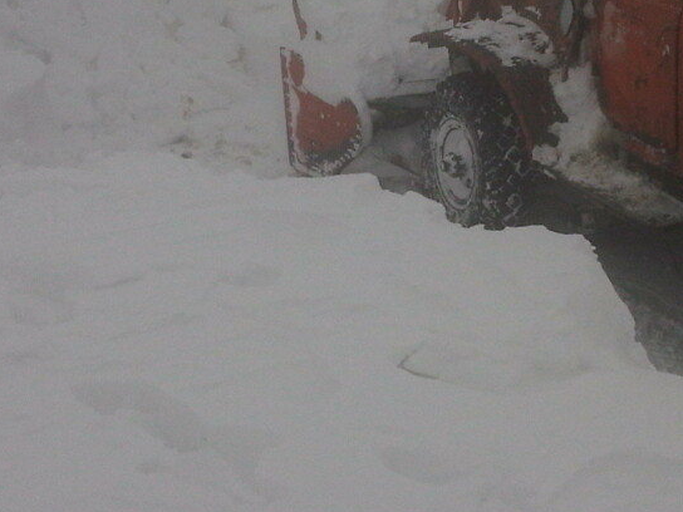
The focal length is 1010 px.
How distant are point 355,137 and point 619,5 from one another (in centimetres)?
207

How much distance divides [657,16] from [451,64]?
1.69 m

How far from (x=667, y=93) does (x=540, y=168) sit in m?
0.94

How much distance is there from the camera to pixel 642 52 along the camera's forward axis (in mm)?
4596

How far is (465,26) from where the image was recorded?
19.3 ft

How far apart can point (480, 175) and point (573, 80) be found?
72 cm

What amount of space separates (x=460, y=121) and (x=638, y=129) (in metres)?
1.18

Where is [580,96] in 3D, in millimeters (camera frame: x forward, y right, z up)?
(5163, 1246, 833)

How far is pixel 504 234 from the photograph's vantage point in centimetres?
411

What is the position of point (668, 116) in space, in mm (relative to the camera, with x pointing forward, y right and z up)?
(4495, 1486, 635)

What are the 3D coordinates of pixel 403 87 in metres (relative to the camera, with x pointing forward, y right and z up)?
(6.43, 0.40, 1.09)

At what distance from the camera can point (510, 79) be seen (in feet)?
17.5

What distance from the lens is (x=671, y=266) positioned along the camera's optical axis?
16.8ft

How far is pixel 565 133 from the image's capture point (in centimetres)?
519

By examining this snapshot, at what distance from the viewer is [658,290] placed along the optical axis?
5.08m

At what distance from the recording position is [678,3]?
14.2ft

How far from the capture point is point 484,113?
5.50 meters

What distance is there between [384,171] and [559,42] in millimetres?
1875
